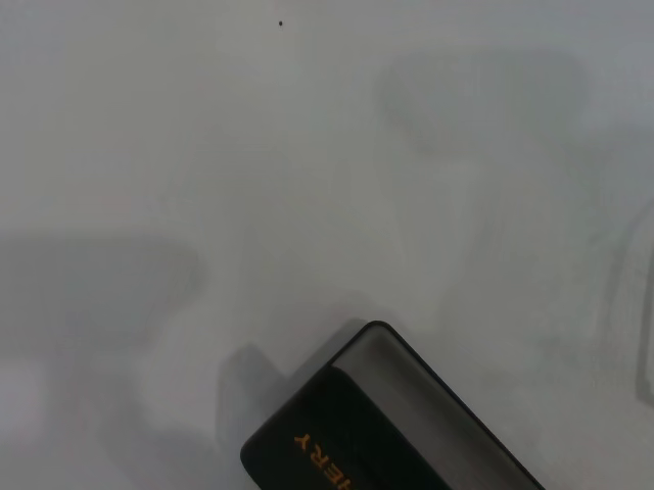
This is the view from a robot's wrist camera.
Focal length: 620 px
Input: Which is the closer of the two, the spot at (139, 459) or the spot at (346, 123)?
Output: the spot at (139, 459)
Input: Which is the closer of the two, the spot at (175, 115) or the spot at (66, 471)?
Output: the spot at (66, 471)
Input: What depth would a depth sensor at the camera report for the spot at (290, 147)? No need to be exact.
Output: 29 cm
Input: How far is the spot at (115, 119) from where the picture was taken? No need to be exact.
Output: 29 cm
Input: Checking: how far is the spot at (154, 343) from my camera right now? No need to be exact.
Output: 26 cm
